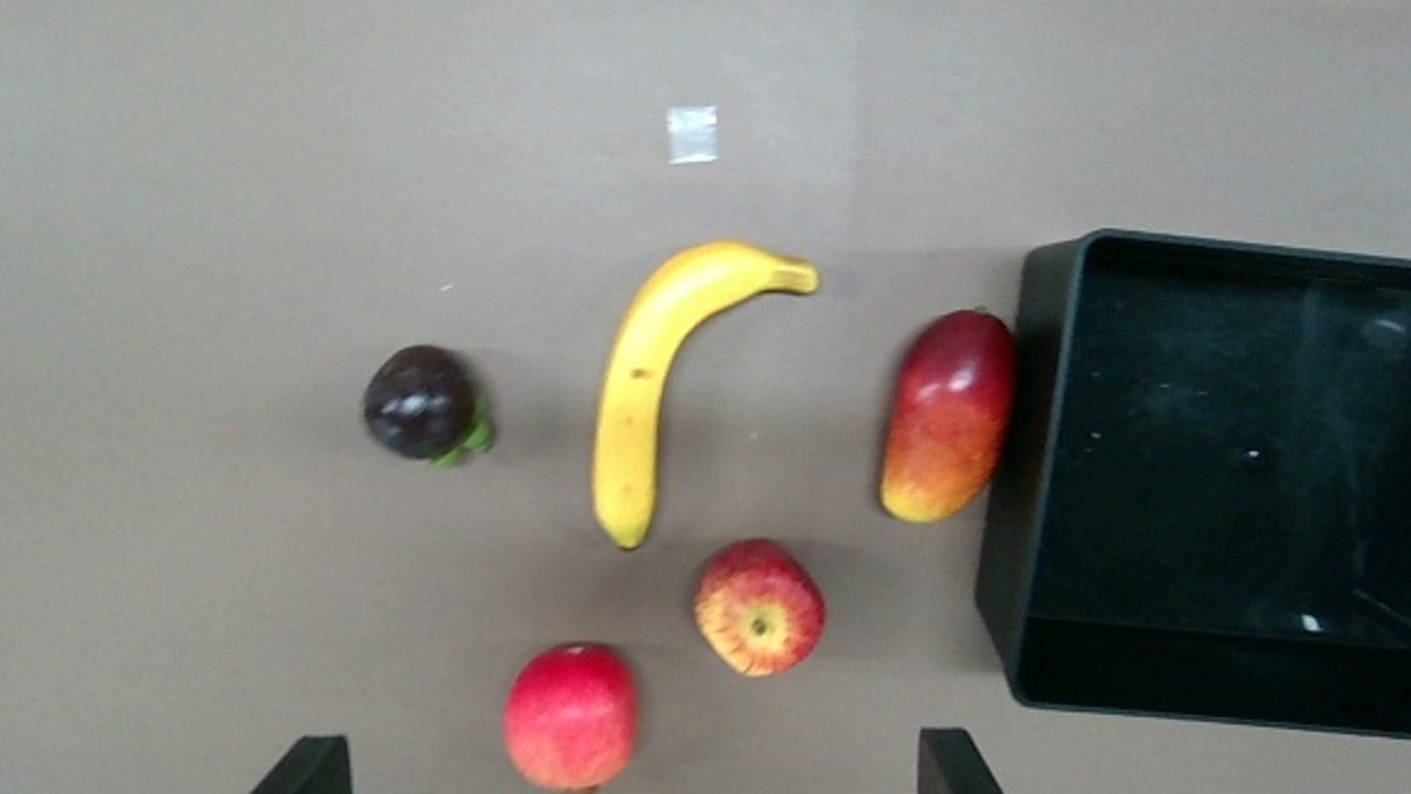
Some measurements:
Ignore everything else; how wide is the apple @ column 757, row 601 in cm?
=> 7.4
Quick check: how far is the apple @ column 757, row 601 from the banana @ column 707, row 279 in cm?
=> 17.4
